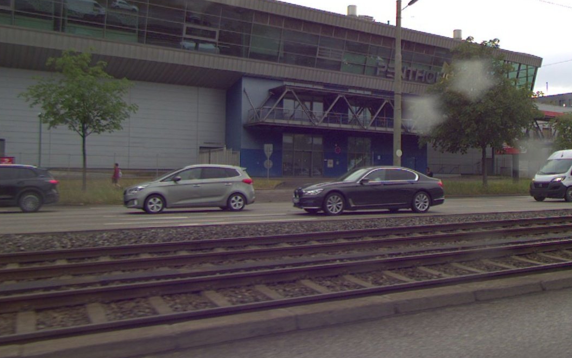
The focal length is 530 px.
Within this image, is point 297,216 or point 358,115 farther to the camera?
point 358,115

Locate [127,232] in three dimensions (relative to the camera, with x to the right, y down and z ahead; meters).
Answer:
(-3.01, 0.97, 10.46)

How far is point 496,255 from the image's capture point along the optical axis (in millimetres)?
8637

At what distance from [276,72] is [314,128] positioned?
21.5ft

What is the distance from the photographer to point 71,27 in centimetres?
4001

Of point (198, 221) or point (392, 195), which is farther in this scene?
point (392, 195)

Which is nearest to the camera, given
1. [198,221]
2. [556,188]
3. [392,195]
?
[198,221]

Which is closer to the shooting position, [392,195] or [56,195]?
[392,195]

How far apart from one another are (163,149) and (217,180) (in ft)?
99.4

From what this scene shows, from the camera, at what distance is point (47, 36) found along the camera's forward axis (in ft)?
128

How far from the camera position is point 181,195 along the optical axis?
18.1m

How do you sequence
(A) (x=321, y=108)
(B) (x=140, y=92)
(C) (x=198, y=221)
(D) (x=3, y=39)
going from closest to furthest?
(C) (x=198, y=221)
(D) (x=3, y=39)
(B) (x=140, y=92)
(A) (x=321, y=108)

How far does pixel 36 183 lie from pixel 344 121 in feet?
110

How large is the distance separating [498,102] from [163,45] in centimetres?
2612

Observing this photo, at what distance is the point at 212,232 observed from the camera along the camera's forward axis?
10.9m

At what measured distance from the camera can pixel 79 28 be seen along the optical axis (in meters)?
40.1

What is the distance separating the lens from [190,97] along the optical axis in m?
48.7

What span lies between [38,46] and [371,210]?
32679 mm

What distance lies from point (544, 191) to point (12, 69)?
125 feet

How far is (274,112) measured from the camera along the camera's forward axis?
4906 centimetres

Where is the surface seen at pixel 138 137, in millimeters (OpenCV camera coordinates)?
(-12505, -3438, 46505)

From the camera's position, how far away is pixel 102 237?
397 inches

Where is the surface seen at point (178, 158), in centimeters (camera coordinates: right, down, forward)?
(-953, -180, 4823)
